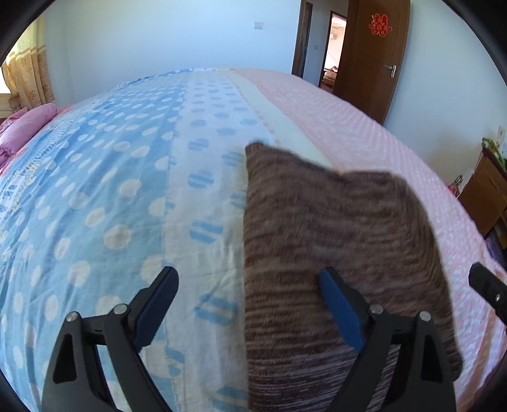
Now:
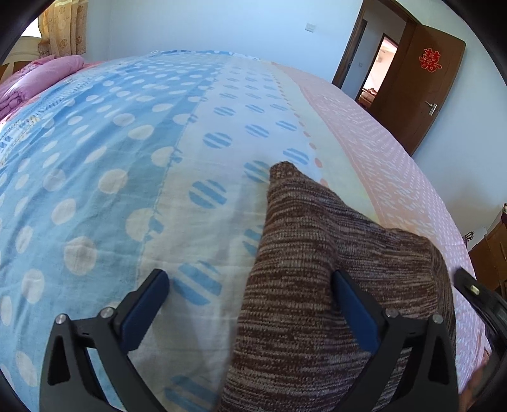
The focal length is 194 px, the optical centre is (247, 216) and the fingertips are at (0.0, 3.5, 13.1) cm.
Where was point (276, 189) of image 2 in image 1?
[252, 158]
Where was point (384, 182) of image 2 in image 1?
[340, 143]
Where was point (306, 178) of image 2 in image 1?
[272, 147]
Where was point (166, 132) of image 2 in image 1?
[160, 147]
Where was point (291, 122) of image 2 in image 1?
[252, 118]
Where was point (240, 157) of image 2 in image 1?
[217, 152]
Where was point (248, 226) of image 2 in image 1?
[232, 192]
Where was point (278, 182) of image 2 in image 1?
[252, 153]
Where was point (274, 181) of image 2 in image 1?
[249, 153]
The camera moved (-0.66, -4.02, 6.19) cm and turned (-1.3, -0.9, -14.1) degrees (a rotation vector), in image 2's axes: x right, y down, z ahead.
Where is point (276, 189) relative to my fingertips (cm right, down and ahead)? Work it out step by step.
Match in image 1: (252, 158)
Lens distortion: too large to triangulate
Depth by eye ~ 13.7 cm
Right of the camera = (x - centre x) * depth / focal length = (276 - 247) * 13.7 / 194 = 2.0 cm
Down from the camera = (y - centre y) * depth / focal length = (189 - 216) * 13.7 / 194 = -1.9 cm
Offset = (right, down, depth) - fingertips = (2.0, -1.9, 13.7) - (0.0, 3.5, 13.1) = (2.0, -5.4, 0.6) cm
Is that point where the fingertips would close? no
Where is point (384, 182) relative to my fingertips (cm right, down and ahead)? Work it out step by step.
Match in image 1: (340, 143)
Lens distortion: too large to triangulate
Depth by eye ~ 23.8 cm
Right of the camera ~ 20.8 cm
Down from the camera ~ -5.2 cm
Offset = (right, down, depth) - fingertips = (20.8, -5.2, 23.8) - (0.0, 3.5, 13.1) = (20.8, -8.7, 10.7) cm
Is that point where the fingertips would close? no
